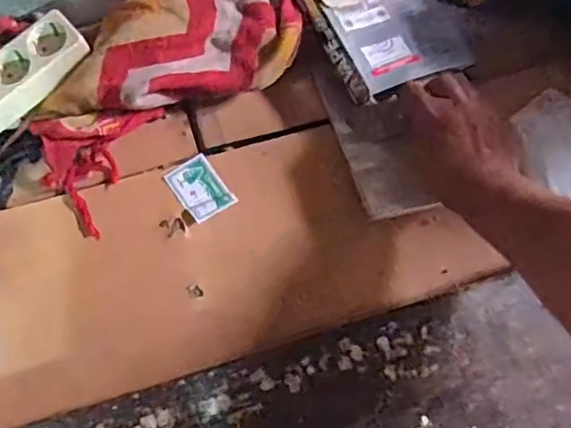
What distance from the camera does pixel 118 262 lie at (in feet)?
1.800

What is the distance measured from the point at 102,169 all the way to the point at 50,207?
0.202 ft

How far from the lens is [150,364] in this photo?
52.3 centimetres

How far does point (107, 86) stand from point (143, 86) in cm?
4.5

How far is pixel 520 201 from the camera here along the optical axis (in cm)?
47.4

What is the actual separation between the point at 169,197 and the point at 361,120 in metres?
0.203

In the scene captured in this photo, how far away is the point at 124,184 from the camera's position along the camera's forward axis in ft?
1.890

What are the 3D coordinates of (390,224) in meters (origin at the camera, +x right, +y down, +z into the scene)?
(0.091, 0.007, 0.581)

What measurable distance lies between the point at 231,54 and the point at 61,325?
303 millimetres

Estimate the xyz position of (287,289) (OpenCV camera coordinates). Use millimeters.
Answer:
(-2, 66, 557)

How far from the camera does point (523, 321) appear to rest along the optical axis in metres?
0.538

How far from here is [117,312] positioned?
1.743 feet

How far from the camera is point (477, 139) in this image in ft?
1.753

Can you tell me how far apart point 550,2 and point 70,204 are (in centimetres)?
53.4

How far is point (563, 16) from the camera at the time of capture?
26.36 inches

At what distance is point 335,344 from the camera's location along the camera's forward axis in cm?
51.8

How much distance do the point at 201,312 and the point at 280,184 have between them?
0.469 feet

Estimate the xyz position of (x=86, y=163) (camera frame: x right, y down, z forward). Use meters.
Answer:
(-0.197, -0.051, 0.577)
